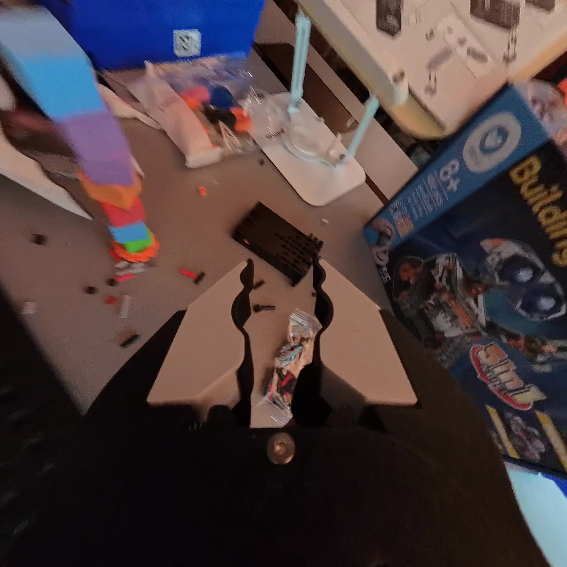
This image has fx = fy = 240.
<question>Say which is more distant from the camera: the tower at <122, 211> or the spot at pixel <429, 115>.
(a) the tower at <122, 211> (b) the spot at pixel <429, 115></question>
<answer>b</answer>
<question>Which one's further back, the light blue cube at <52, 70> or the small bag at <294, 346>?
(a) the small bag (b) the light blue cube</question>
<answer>a</answer>
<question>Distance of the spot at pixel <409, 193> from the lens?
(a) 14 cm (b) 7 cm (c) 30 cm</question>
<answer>c</answer>
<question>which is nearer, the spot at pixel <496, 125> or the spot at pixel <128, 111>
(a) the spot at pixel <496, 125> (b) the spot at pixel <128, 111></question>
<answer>a</answer>
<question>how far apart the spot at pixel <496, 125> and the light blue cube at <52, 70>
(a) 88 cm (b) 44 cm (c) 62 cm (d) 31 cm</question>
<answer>d</answer>
